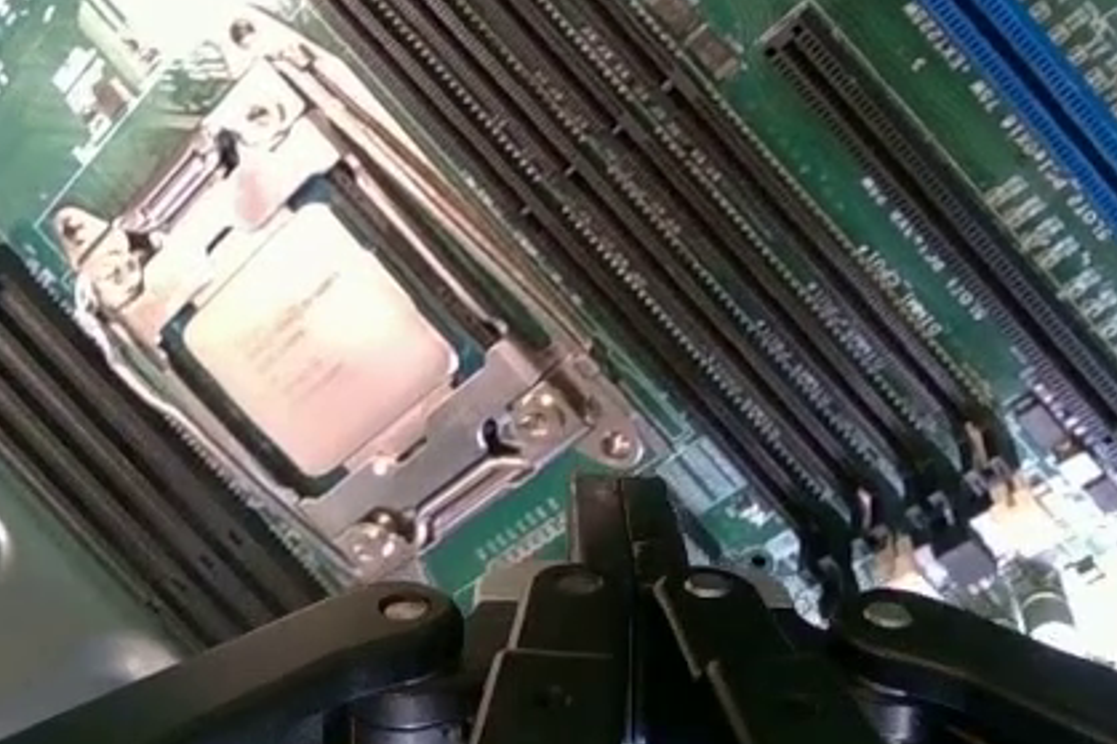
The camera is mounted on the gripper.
Pushing the cpu leftward: does that bring it nearer the image centre? -> No
Scanning sideways across the image, starting from which edge, left or right, would the cpu turn up later? -> Right
